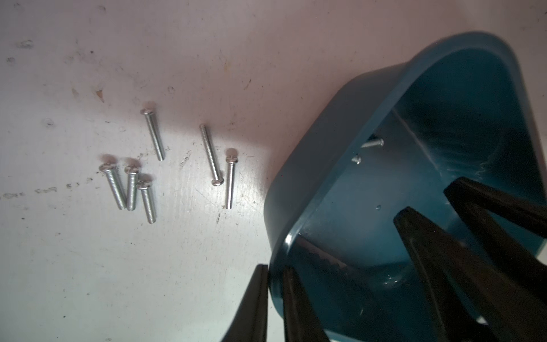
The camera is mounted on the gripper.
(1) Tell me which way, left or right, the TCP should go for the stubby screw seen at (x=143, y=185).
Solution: left
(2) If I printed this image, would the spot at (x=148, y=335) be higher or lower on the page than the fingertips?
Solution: lower
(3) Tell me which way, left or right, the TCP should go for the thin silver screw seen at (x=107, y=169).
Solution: left
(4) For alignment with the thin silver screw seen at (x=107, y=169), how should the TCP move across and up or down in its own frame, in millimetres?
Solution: left 109 and up 31
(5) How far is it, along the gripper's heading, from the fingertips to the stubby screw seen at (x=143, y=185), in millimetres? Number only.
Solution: 52
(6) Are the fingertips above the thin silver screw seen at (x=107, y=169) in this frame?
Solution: no
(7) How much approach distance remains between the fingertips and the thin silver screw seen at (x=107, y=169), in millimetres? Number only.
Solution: 49
